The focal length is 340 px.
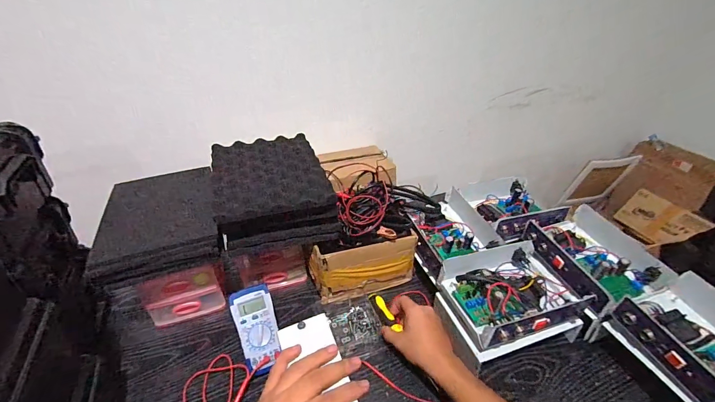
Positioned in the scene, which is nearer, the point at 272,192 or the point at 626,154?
the point at 272,192

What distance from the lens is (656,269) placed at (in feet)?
1.996

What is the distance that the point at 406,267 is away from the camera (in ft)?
2.260

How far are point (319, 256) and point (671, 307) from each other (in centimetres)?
61.3

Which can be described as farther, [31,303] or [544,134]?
[544,134]

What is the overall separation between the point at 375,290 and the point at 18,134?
0.656 metres

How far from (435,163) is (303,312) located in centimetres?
163.8

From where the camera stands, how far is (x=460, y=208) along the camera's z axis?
0.764 m

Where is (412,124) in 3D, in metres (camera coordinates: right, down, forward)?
(0.303, -0.420, 1.836)

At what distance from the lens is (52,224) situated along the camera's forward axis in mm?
561

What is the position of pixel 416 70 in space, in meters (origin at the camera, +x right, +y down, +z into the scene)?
(0.278, -0.615, 1.581)

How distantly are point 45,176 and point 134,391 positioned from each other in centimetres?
39.0

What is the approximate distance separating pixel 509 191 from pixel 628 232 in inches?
44.98

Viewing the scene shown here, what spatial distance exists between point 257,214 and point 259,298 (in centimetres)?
15.4

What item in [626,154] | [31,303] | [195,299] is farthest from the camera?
[626,154]

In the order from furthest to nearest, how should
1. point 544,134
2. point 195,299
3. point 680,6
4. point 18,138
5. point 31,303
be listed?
point 544,134 > point 680,6 > point 195,299 > point 18,138 > point 31,303

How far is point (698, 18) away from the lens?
1030mm

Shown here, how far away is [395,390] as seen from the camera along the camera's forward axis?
540 millimetres

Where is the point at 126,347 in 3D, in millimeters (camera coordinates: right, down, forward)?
(-424, 269, 616)

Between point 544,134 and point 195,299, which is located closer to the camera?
point 195,299

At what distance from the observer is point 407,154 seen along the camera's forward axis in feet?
6.859

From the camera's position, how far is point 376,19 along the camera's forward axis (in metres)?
1.377

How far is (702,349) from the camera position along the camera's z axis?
0.500m
